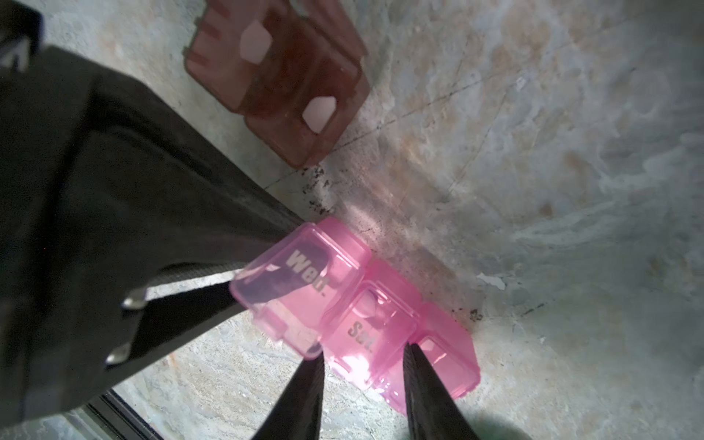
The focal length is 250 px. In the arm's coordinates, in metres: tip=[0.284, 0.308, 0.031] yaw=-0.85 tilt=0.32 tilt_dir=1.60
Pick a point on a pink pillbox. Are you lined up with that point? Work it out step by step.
Pink pillbox: pixel (381, 304)
Spot straight below the gripper: (371, 312)
Gap right in the picture ≈ 0.007 m
Gap up in the picture ≈ 0.020 m
Picture right, in the arm's axes = (cos(yaw), sin(yaw)) = (cos(-0.85), sin(-0.85)) = (0.660, -0.751)
Picture up, in the arm's axes = (-sin(yaw), cos(yaw)) = (0.751, 0.660)
Move = gap right × picture right + gap up × picture up = 0.007 × (0.660, -0.751) + 0.020 × (0.751, 0.660) = (0.020, 0.008) m
Target = tip + move = (0.284, 0.308) + (0.020, 0.008) = (0.304, 0.316) m
Length of the move = √(0.020² + 0.008²) = 0.022 m
Lined up (within 0.02 m)? 0.022 ≥ 0.02, so no
